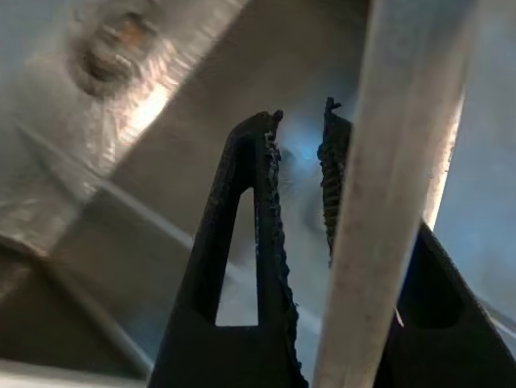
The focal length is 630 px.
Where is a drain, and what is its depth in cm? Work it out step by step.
Position in the image: (116, 45)
Endpoints: (82, 89), (155, 3)
Size in the image = √((155 − 82)² + (89 − 3)²) = 113 px
Real size ≈ 12.0 cm
Depth = focal length × real size / size in the image = 630 × 12.0 / 113 = 66.9 cm
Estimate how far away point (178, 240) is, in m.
0.68
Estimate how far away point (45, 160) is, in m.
0.65
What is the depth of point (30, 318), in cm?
53.6
